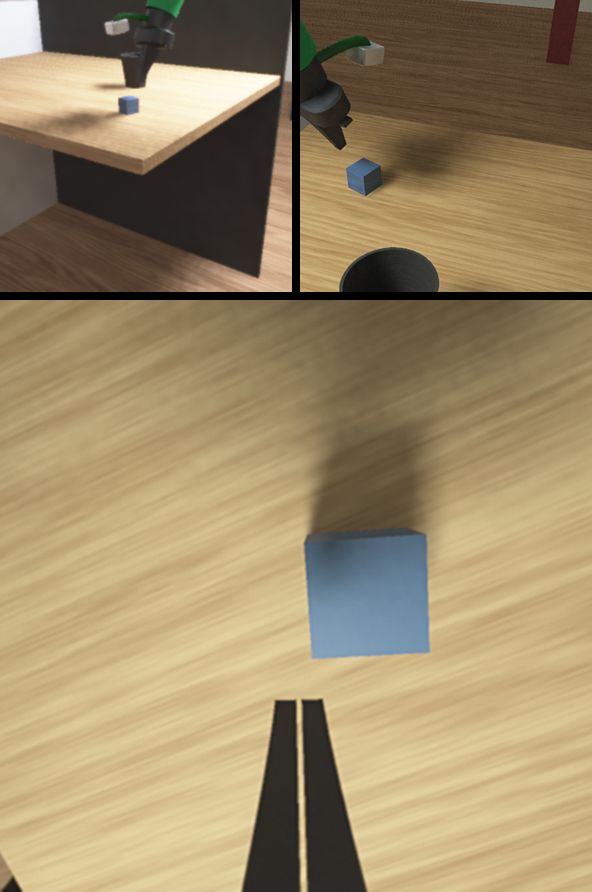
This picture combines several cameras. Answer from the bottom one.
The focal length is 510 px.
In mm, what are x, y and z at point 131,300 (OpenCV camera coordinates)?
(-55, -98, 169)

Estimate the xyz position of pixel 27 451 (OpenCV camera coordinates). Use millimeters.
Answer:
(-95, -51, 181)

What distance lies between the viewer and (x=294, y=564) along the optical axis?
183mm

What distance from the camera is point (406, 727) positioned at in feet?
0.633

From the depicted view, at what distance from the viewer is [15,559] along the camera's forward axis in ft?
0.617

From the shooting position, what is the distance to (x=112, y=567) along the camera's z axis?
0.613 feet

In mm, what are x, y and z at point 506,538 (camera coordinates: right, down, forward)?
(74, -20, 178)

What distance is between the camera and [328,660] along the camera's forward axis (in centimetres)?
18.9

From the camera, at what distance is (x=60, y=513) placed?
0.604 feet

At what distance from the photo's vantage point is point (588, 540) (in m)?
0.177

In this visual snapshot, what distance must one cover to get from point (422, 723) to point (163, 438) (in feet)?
0.460

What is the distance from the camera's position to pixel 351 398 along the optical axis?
6.76 inches

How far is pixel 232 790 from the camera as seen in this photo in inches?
7.93

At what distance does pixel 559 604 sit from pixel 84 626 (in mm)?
174
